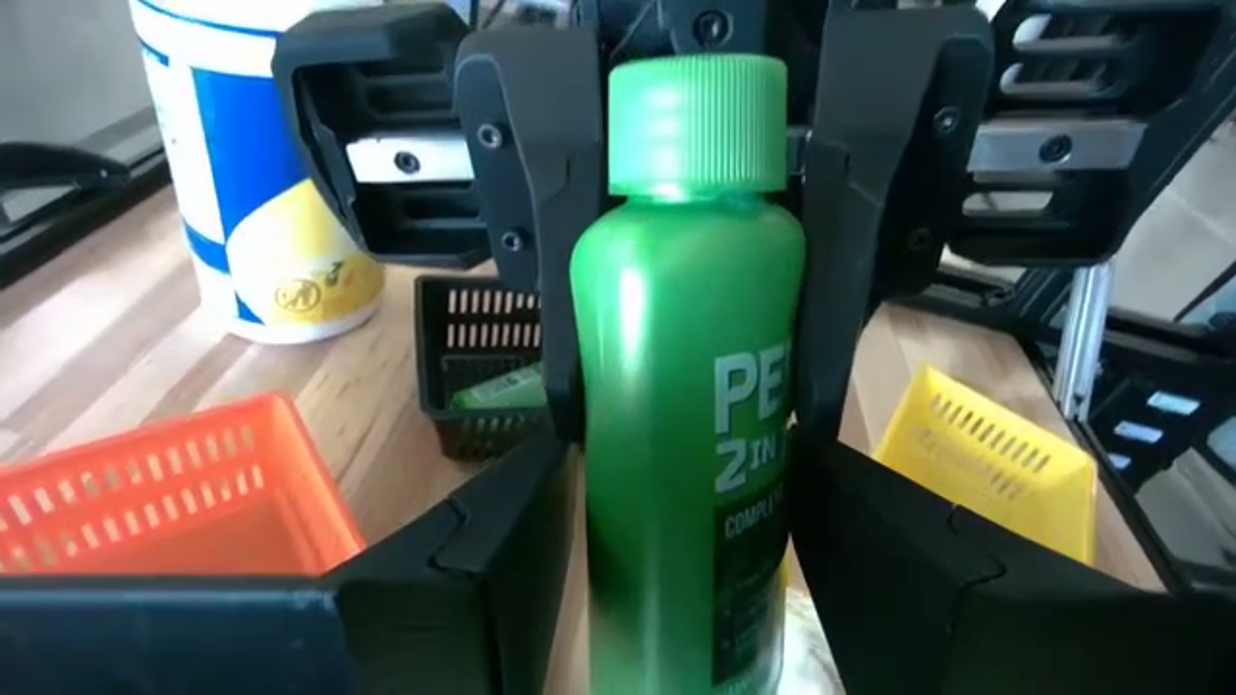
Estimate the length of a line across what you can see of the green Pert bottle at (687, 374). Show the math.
Actual size ≈ 2.8 cm
Edge pixels: (584, 374), (790, 374)
Size in the image = 790 - 584 = 206 px
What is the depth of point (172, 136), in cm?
30.5
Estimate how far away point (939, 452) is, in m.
0.42
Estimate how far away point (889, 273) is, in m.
0.14
